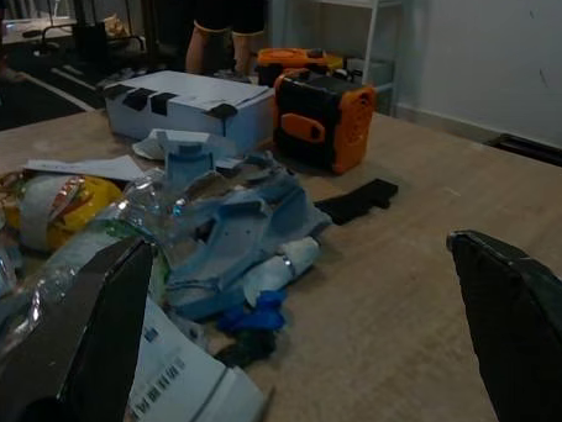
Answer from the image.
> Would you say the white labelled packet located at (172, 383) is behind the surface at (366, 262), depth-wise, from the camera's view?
No.
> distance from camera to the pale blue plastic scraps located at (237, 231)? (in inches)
13.8 inches.
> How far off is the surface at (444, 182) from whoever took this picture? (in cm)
46.4 centimetres.
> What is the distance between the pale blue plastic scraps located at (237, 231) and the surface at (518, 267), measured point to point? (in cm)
27.2 centimetres.
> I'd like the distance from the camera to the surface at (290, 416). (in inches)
9.6 inches.
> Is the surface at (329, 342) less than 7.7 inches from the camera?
No.
